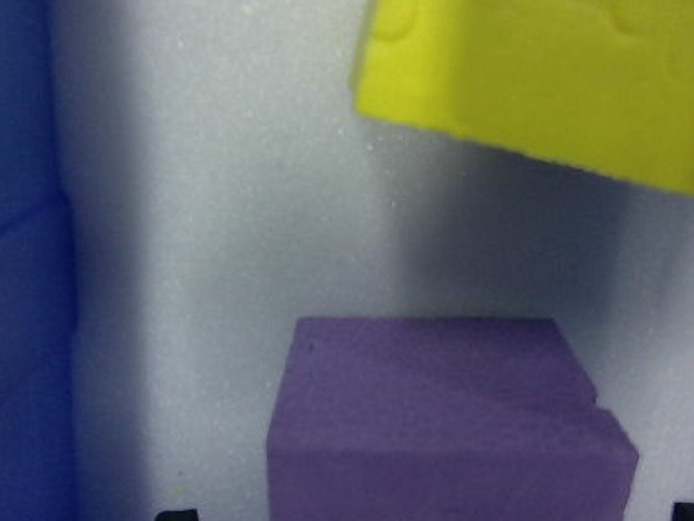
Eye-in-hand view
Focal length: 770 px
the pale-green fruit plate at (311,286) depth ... can't see any pale-green fruit plate
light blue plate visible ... no
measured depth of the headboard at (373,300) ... not in the image
